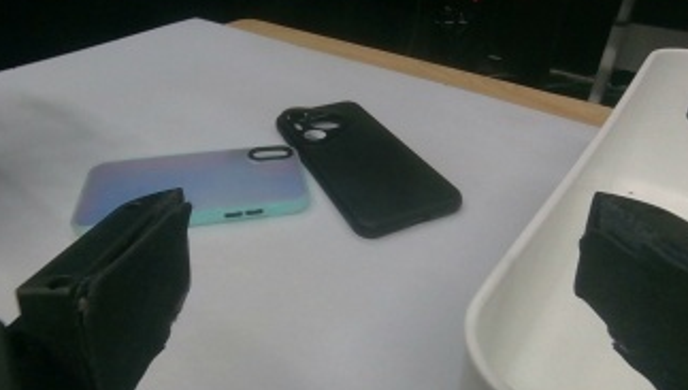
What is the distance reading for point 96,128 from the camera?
1.272ft

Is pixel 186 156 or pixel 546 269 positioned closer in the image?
pixel 546 269

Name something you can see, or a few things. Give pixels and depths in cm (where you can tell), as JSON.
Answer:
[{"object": "black phone case", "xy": [367, 165], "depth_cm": 32.5}, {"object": "long white tray", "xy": [567, 286]}, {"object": "iridescent phone case", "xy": [194, 186], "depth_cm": 30.8}]

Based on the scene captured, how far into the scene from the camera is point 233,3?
5.105 ft

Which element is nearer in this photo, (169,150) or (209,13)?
(169,150)

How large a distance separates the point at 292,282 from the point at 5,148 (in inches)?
11.00

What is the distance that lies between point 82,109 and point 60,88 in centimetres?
6.7

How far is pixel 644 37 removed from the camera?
4.746 feet

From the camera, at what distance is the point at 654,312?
0.073 meters

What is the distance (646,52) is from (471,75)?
127.4 cm

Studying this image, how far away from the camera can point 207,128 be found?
387mm

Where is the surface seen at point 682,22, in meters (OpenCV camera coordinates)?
(1.071, -0.547, 1.467)

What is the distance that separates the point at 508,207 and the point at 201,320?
200 millimetres

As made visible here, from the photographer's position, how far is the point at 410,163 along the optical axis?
1.072 ft

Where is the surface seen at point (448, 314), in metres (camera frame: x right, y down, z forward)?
(0.052, 0.059, 0.232)

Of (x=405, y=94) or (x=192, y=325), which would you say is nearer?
(x=192, y=325)

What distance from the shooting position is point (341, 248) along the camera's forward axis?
27.1 cm

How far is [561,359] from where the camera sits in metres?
0.211
